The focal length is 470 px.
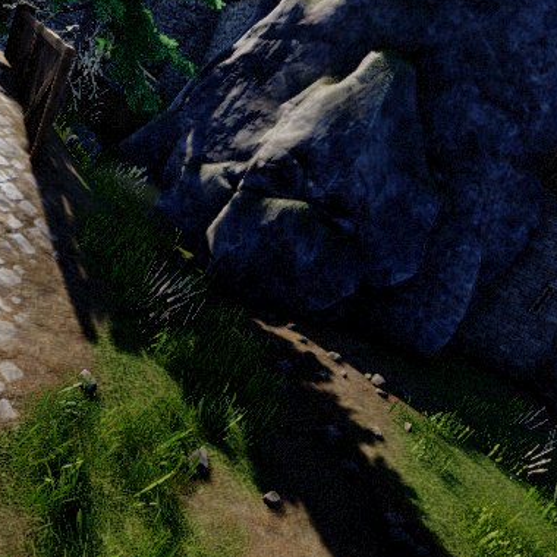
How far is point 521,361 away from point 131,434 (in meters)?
12.2

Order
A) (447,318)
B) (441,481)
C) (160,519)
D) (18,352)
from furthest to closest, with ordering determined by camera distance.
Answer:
1. (447,318)
2. (441,481)
3. (18,352)
4. (160,519)

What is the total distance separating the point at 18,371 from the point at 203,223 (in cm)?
704

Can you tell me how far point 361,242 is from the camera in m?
10.4

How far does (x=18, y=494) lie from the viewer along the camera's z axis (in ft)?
12.1

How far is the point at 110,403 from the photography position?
16.5 ft

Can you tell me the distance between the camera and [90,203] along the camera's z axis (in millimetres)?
8596

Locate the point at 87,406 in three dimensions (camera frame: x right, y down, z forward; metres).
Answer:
(-2.02, 1.35, 4.79)

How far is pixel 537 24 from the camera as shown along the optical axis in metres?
12.2

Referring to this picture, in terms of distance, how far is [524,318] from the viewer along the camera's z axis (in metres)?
13.5

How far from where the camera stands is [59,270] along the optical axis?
622 centimetres

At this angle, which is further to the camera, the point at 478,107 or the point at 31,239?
the point at 478,107

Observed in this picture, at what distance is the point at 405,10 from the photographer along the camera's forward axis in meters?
12.2

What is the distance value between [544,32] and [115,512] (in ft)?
46.1

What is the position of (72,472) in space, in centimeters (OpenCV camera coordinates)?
(-176, 165, 387)

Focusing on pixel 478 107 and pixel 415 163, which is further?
pixel 478 107

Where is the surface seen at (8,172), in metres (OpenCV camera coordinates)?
(-4.13, -1.62, 6.80)

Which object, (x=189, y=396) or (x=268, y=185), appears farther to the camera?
(x=268, y=185)

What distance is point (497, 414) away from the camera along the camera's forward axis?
10.6m

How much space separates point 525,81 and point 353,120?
4870 mm

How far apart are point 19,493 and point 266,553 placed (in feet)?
7.71

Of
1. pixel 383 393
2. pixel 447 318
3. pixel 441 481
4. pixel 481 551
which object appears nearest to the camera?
pixel 481 551

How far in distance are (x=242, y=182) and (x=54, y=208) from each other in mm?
4787
